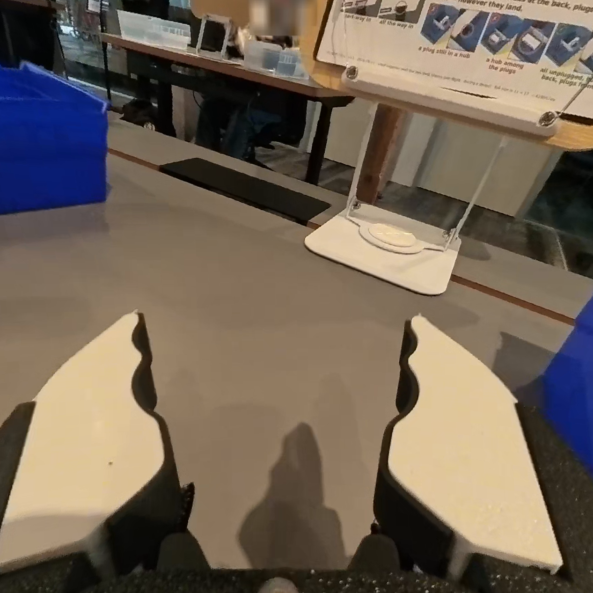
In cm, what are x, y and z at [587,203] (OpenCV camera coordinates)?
(241.6, -73.7, 339.5)

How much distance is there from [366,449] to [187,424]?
0.355ft

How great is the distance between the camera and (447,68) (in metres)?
0.410

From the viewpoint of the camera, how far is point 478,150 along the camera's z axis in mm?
3506

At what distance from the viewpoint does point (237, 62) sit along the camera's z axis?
1.891 metres

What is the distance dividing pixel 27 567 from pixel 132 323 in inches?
2.80

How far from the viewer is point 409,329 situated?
117 millimetres

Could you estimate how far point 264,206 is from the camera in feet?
1.768

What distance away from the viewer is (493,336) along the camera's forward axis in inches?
14.29

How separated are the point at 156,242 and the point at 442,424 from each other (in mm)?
365

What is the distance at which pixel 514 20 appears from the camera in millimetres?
389

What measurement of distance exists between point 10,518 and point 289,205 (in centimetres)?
52.9

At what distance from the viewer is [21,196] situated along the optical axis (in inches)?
14.99

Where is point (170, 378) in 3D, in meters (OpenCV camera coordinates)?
(-0.083, 0.055, 0.237)

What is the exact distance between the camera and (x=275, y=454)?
0.205m

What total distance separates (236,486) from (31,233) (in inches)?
12.67

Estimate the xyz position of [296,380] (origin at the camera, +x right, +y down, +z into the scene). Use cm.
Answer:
(-0.1, 6.1, 25.9)

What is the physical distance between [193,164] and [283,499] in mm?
567
